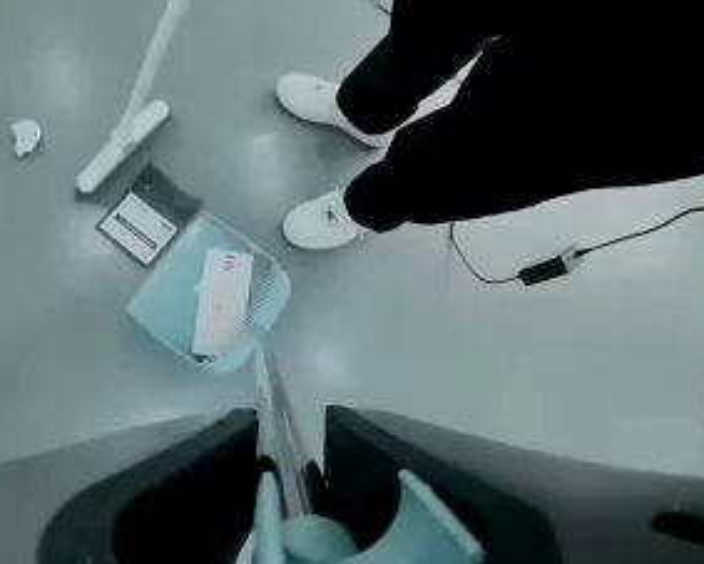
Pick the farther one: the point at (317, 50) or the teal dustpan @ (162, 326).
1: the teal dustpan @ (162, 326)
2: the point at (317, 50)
2: the point at (317, 50)

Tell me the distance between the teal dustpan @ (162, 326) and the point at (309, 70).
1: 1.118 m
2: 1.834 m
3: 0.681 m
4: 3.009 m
3: 0.681 m

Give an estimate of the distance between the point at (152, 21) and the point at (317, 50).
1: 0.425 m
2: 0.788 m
1: 0.425 m

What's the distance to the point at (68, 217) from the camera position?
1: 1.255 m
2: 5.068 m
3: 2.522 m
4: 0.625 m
4: 0.625 m

